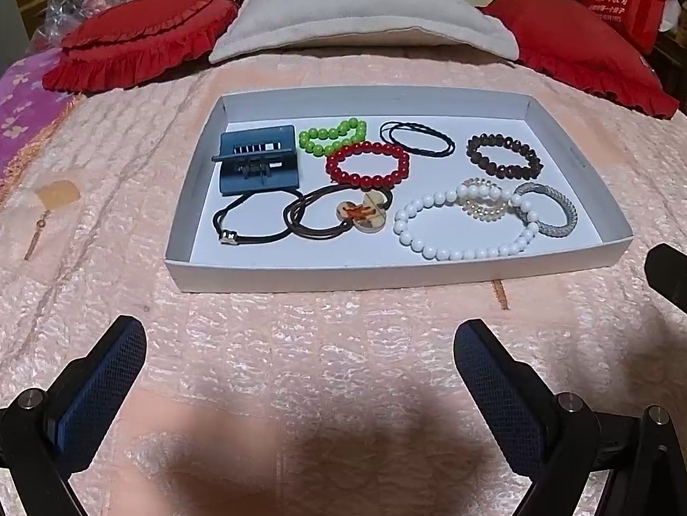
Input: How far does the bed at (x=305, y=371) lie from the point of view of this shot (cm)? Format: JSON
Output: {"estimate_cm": 19.4}
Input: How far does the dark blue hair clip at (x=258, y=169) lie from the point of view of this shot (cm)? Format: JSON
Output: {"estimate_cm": 28.8}
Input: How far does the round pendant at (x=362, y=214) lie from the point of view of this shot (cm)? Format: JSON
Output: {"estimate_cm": 25.9}
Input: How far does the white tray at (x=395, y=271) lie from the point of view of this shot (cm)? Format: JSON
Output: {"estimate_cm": 21.0}
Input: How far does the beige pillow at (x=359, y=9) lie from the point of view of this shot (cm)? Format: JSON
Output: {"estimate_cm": 43.0}
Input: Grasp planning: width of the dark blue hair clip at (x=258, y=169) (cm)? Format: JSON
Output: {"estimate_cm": 6.2}
